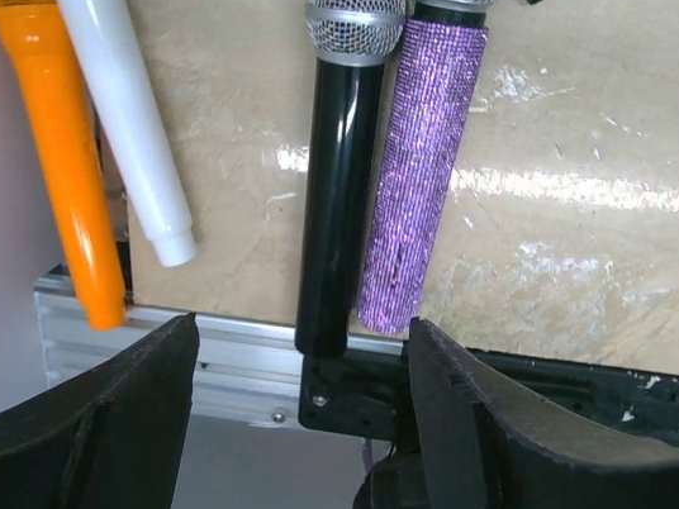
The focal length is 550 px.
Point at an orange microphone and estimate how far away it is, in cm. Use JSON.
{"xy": [22, 9], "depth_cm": 28.4}
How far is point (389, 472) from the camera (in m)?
0.28
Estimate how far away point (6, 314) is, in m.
0.35
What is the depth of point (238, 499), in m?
0.45
